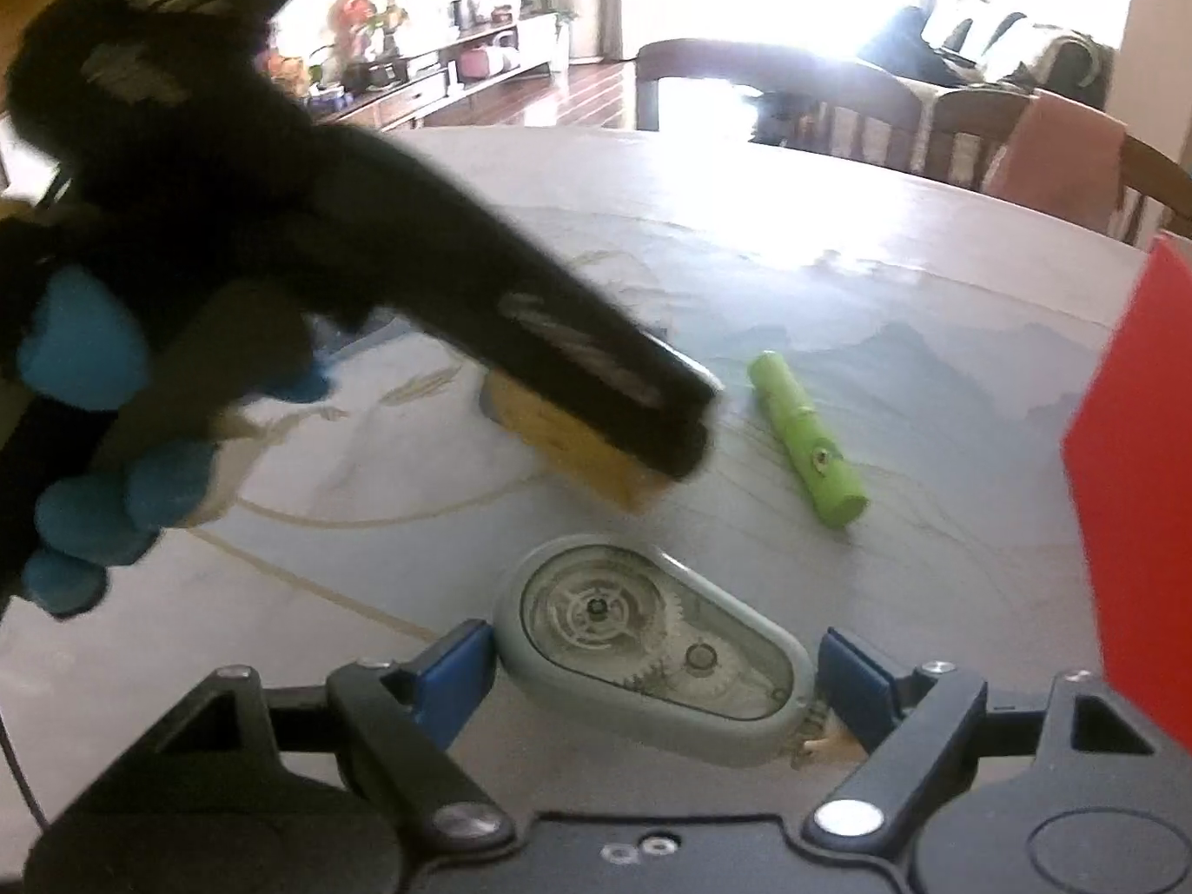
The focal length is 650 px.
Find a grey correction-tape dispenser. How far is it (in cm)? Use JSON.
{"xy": [653, 668], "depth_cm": 12.5}
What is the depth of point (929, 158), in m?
0.762
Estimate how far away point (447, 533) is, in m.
0.219
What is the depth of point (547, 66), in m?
3.717
